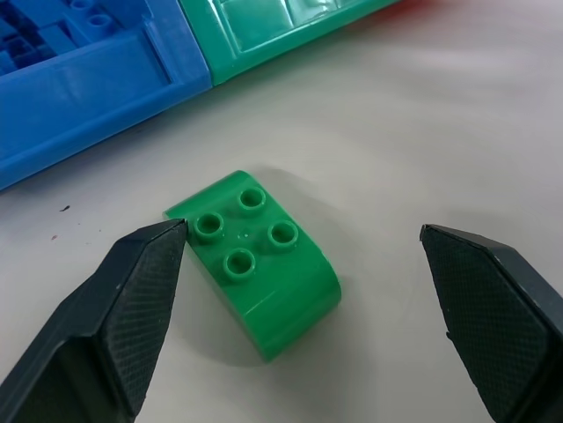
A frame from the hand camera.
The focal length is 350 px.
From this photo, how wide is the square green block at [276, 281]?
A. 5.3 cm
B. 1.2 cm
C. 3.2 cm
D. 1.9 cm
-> C
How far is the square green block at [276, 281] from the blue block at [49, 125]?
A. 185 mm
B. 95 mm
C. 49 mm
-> B
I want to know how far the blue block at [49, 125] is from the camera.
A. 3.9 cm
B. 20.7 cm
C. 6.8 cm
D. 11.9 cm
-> D
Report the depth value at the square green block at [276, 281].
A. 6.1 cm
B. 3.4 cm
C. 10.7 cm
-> C
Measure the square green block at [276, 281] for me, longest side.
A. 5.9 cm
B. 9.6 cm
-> A
